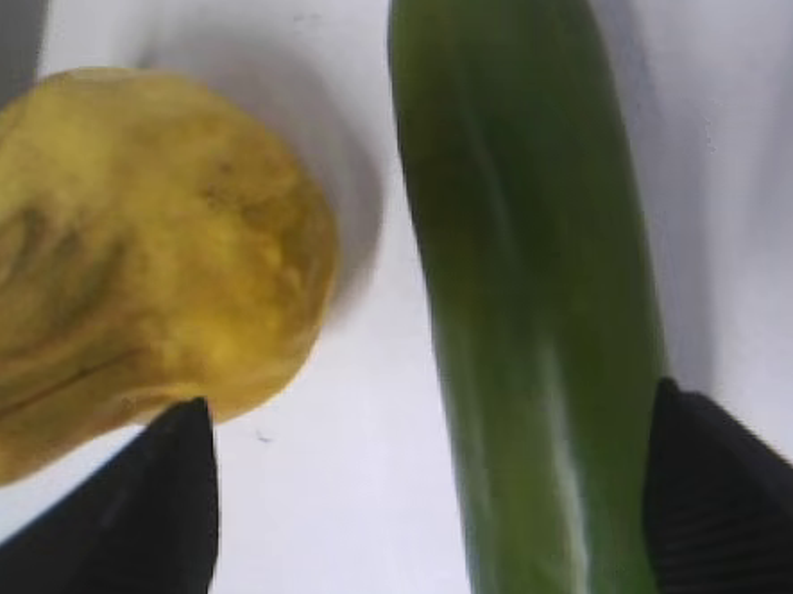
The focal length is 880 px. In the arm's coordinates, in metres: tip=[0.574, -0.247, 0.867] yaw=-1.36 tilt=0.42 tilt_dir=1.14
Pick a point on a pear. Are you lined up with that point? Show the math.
Pear: pixel (135, 280)
Going straight down, the gripper lands at: (489, 382)
Error right in the picture ≈ -0.056 m
Error up in the picture ≈ 0.018 m
Picture right, in the arm's axes = (cos(yaw), sin(yaw)) = (cos(-1.36), sin(-1.36)) = (0.209, -0.978)
Picture up, in the arm's axes = (-sin(yaw), cos(yaw)) = (0.978, 0.209)
Move = error right × picture right + error up × picture up = -0.056 × (0.209, -0.978) + 0.018 × (0.978, 0.209) = (0.006, 0.059) m
New position = tip + move = (0.574, -0.247) + (0.006, 0.059) = (0.580, -0.188) m
Length of the move = √(0.006² + 0.059²) = 0.059 m
Lined up (within 0.02 m)? 0.059 ≥ 0.02, so no
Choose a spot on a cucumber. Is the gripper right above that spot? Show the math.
Cucumber: pixel (527, 317)
Going straight down, the gripper lands at: (489, 382)
Error right in the picture ≈ 0.006 m
Error up in the picture ≈ 0.012 m
Picture right, in the arm's axes = (cos(yaw), sin(yaw)) = (cos(-1.36), sin(-1.36)) = (0.209, -0.978)
Picture up, in the arm's axes = (-sin(yaw), cos(yaw)) = (0.978, 0.209)
Move = error right × picture right + error up × picture up = 0.006 × (0.209, -0.978) + 0.012 × (0.978, 0.209) = (0.013, -0.003) m
New position = tip + move = (0.574, -0.247) + (0.013, -0.003) = (0.587, -0.250) m
Length of the move = √(0.013² + (-0.003)²) = 0.013 m
Lined up (within 0.02 m)? 0.013 < 0.02, so yes
